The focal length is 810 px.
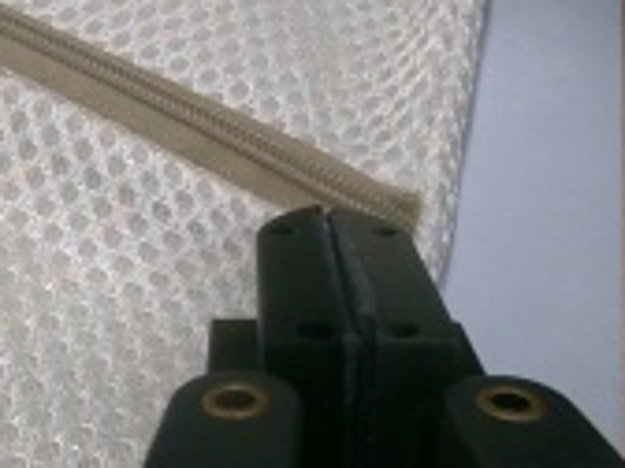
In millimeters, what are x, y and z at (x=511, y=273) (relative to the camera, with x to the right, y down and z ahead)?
(31, 6, 130)

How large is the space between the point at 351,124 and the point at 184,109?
0.091 ft

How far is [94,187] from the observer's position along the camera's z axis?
0.116 metres

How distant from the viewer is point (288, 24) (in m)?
0.145

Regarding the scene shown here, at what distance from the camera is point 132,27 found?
0.138 meters

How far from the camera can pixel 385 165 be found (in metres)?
0.131

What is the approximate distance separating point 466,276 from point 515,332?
0.037 ft

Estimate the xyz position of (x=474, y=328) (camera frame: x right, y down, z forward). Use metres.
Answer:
(0.024, 0.014, 0.123)

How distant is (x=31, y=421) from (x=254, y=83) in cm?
6.6

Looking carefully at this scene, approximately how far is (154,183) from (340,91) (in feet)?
0.126

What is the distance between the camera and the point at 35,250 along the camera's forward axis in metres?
0.112

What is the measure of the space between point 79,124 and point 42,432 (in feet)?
0.152

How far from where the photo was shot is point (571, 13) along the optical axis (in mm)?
167

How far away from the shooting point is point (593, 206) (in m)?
0.141

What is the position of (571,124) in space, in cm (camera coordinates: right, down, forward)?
(4.6, -2.0, 15.1)

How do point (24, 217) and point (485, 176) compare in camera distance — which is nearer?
point (24, 217)

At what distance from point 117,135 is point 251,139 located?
2.0cm

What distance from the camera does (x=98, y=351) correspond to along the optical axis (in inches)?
4.22

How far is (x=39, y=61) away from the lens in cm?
12.7
